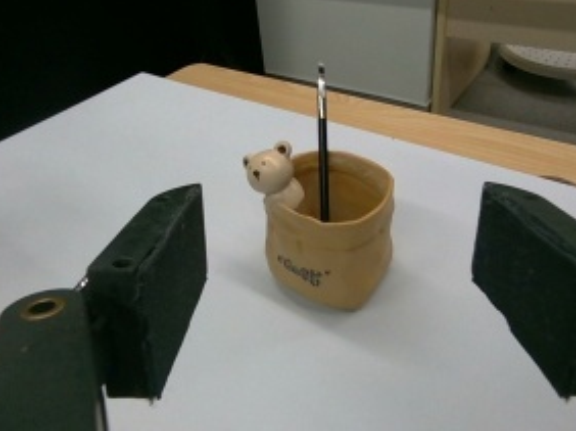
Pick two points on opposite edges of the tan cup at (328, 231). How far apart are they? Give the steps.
Actual size ≈ 9.5 cm
Opposite edges: (325, 302), (332, 151)
Size in pixels = √((332 - 325)² + (302 - 151)²) = 151 px
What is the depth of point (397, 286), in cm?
29.4
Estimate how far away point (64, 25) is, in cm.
112.8
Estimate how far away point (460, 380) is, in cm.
23.9
